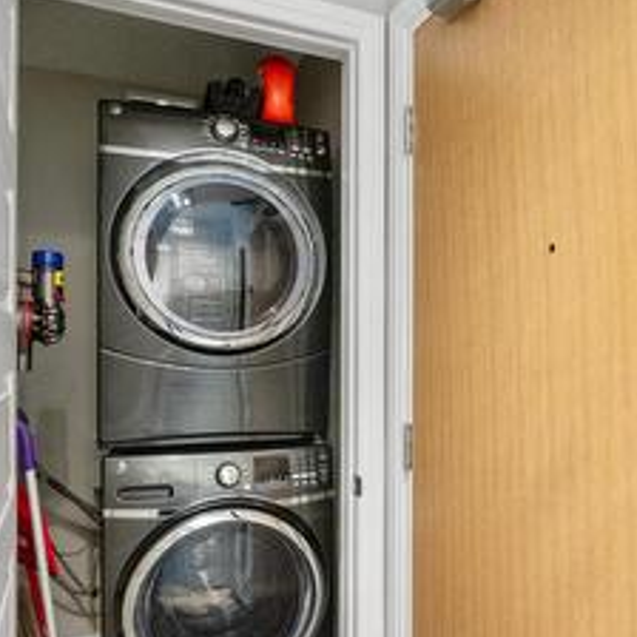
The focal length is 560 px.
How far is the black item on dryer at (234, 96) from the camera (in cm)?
189.5
